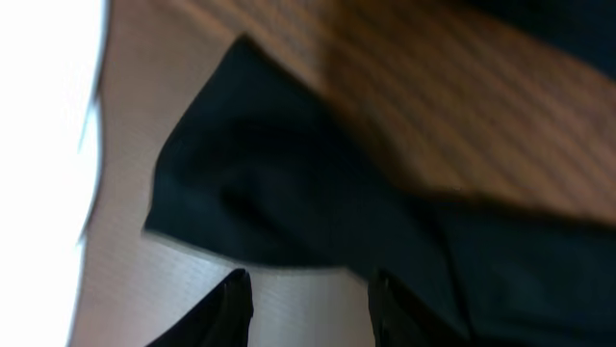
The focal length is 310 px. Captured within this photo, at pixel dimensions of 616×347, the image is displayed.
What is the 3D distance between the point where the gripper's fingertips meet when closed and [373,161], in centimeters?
9.6

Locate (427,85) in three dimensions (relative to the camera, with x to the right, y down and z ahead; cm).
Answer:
(6.1, -4.6, 16.2)

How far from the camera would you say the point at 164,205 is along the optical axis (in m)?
0.183

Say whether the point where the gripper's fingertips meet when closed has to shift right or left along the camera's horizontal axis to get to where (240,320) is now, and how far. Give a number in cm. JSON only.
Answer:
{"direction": "left", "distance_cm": 1.8}

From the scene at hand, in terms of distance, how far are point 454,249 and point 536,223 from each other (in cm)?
5.0

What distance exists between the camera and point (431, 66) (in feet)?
0.521

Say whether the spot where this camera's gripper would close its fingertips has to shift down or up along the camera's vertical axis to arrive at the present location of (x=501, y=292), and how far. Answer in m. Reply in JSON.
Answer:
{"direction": "down", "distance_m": 0.042}

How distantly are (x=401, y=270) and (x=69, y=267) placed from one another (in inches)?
8.21

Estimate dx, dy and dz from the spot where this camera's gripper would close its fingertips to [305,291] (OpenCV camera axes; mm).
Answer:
(-2, 42, 106)

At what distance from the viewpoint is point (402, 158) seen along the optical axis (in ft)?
0.570

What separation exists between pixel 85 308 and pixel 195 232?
3.97 inches

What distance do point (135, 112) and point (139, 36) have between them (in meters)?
0.039

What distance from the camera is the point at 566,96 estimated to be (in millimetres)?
163

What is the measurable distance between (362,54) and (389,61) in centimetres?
1.4

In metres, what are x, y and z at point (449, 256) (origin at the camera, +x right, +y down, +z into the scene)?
(0.086, 0.051, 0.191)

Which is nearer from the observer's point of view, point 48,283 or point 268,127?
point 268,127

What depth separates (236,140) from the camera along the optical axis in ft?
0.558

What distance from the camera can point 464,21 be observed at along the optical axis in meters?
0.152

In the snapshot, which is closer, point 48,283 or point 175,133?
point 175,133

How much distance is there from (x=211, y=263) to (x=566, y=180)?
0.709ft

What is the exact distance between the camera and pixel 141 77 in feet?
0.529

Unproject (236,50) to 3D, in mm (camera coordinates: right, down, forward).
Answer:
(-37, -62, 157)

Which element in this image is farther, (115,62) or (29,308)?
(29,308)

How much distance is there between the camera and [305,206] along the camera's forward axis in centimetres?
18.1

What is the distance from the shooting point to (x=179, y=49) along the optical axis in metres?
0.157
